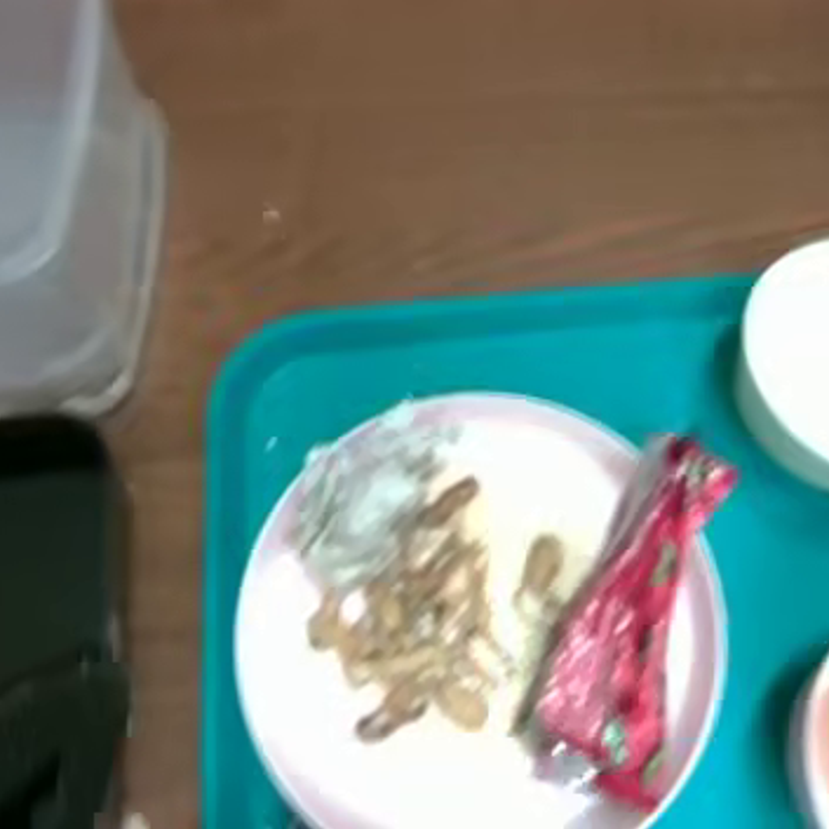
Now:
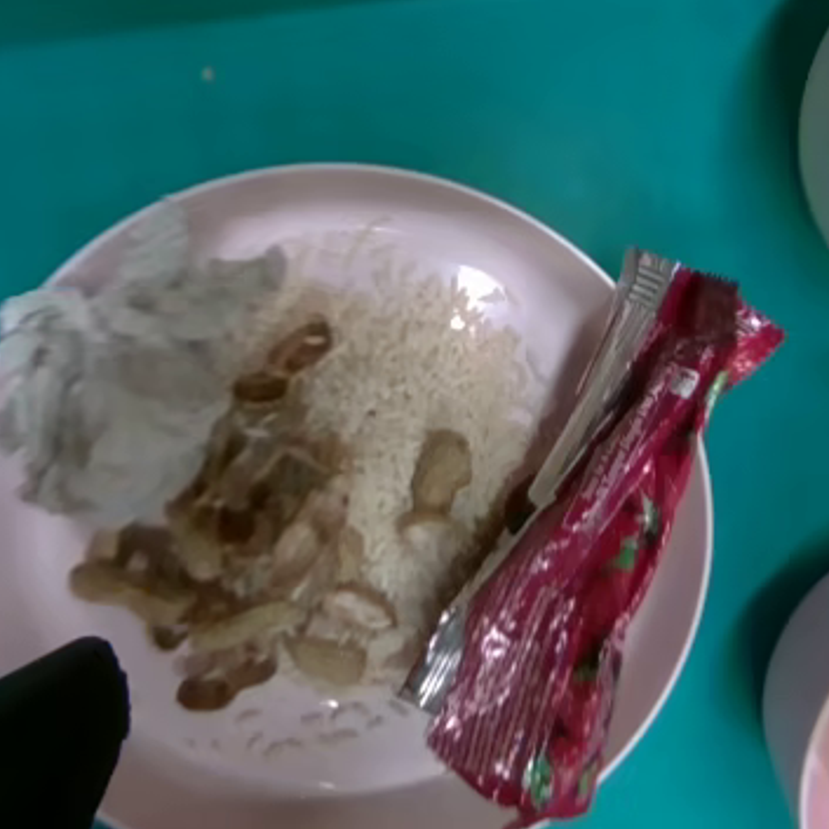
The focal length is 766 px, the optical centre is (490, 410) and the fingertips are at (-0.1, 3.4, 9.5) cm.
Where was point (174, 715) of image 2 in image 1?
[351, 745]
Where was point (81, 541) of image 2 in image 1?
[316, 600]
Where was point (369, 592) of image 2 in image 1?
[496, 645]
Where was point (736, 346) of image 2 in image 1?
[710, 475]
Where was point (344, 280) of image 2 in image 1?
[486, 460]
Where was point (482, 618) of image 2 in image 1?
[570, 628]
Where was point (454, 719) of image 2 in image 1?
[556, 698]
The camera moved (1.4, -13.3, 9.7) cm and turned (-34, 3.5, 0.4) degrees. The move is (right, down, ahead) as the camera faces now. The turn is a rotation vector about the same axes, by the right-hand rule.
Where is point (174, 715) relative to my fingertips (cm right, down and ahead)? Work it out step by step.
Same point in image 1: (351, 745)
Lens distortion: small
Without the rotation = (351, 745) rotated by (34, -3.5, -0.4) degrees = (313, 272)
Shift in y = 272 − 715 = -443 px
Pixels from centre = 272 − 410 = -138 px
Depth = (focal length × move down − pixels from centre × move ahead) / shift = (766 × (-13.3) − (-138) × 9.7) / (-443) = (-10187.8 − (-1338.6)) / (-443) = -8849.2 / (-443) = 20.0 cm
Right of the camera = (x − centre x) × depth / focal length = (174 − 490) × 20.0 / 766 = -8.3 cm
Down from the camera = (y − centre y) × depth / focal length = (715 − 410) × 20.0 / 766 = 8.0 cm
From the fingertips = (right, down, depth) − fingertips = (-8.3, 8.0, 20.0) − (-0.1, 3.4, 9.5) = (-8.2, 4.6, 10.5) cm
Between the fingers? no
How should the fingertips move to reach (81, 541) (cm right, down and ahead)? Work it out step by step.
Same point in image 1: (316, 600)
Lens distortion: small
Without the rotation = (316, 600) rotated by (34, -3.5, -0.4) degrees = (258, 131)
Shift in y = 131 − 541 = -410 px
Pixels from centre = 131 − 410 = -279 px
Depth = (focal length × move down − pixels from centre × move ahead) / shift = (766 × (-13.3) − (-279) × 9.7) / (-410) = (-10187.8 − (-2706.3)) / (-410) = -7481.5 / (-410) = 18.2 cm
Right of the camera = (x − centre x) × depth / focal length = (81 − 490) × 18.2 / 766 = -9.7 cm
Down from the camera = (y − centre y) × depth / focal length = (541 − 410) × 18.2 / 766 = 3.1 cm
From the fingertips = (right, down, depth) − fingertips = (-9.7, 3.1, 18.2) − (-0.1, 3.4, 9.5) = (-9.6, -0.3, 8.7) cm
Between the fingers? no
